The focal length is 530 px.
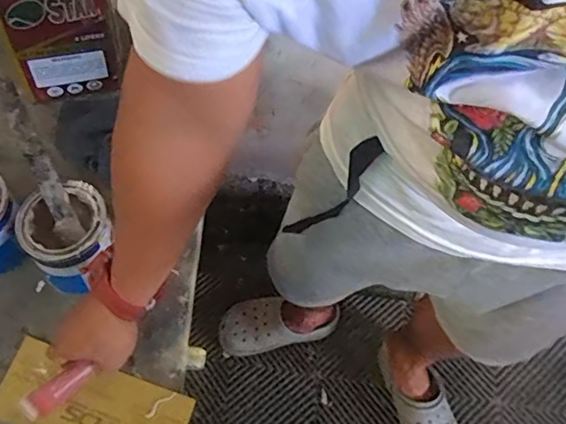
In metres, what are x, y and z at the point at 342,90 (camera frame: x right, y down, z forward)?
(0.062, -0.131, 0.564)

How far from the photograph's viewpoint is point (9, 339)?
669 millimetres

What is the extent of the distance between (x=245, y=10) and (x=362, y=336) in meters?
1.171

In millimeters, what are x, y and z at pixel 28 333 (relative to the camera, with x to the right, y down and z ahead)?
(-324, 153, 671)

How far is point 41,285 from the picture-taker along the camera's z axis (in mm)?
700

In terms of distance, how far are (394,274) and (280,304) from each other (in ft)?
2.266

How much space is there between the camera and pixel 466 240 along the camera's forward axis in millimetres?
547

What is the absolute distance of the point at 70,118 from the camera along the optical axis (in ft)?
2.635

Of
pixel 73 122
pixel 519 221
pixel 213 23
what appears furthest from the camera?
pixel 73 122

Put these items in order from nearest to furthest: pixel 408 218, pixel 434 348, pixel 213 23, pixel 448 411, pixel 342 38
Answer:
pixel 213 23, pixel 342 38, pixel 408 218, pixel 434 348, pixel 448 411

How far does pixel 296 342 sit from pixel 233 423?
224mm

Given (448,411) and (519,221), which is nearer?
(519,221)

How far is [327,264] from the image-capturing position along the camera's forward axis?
72.8 cm

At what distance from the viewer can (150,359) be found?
678 millimetres

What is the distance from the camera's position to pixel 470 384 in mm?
1325

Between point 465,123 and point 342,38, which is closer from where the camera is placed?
point 342,38

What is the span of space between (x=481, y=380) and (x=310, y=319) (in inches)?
16.47

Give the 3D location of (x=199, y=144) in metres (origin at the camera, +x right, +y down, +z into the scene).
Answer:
(-0.061, -0.050, 0.378)

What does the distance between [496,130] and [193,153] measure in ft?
0.662

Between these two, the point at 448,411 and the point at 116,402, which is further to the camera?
the point at 448,411

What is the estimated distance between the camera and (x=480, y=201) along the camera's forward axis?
0.402m

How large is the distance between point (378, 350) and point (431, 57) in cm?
111.8

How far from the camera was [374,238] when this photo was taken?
2.066ft
